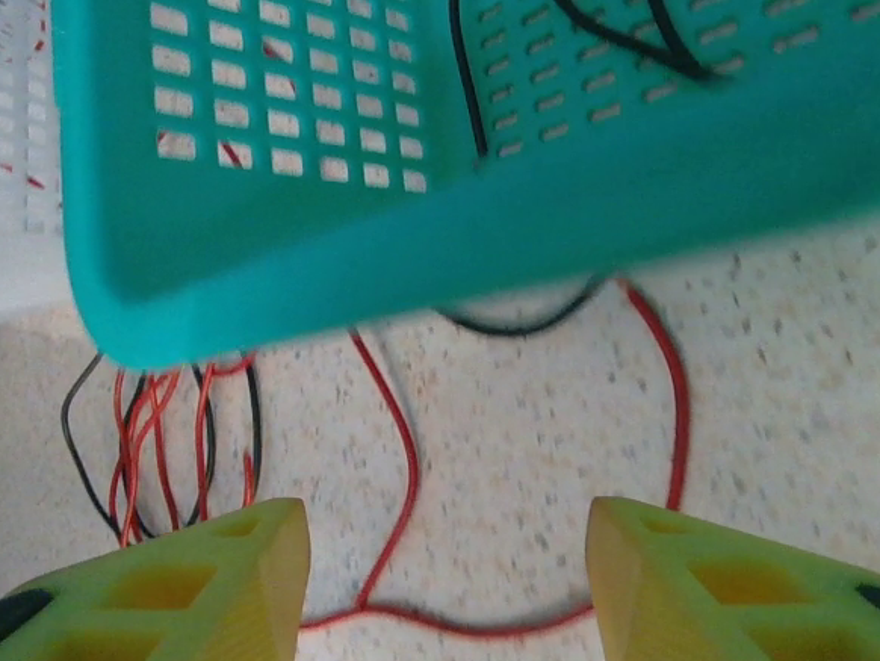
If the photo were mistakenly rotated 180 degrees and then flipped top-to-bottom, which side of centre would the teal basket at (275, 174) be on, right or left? right
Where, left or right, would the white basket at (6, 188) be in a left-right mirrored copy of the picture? right
